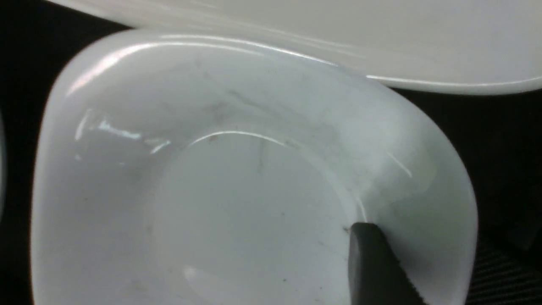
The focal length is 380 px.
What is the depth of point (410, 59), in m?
0.100
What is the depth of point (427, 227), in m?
0.109
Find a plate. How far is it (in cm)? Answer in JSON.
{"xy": [225, 148], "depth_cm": 12.4}
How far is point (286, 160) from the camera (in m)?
0.121
